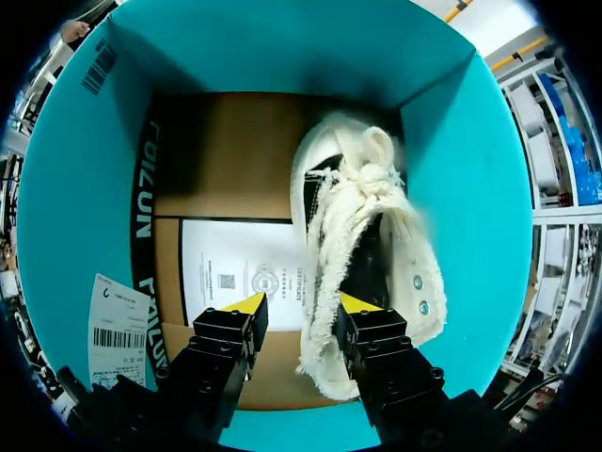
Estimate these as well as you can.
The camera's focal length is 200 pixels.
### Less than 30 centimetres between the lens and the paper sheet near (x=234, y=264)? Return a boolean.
true

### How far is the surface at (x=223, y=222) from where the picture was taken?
about 17.4 centimetres

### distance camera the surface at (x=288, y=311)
about 18.2 centimetres

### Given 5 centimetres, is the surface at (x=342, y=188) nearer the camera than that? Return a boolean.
false

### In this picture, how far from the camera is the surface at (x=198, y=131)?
about 16.9 centimetres

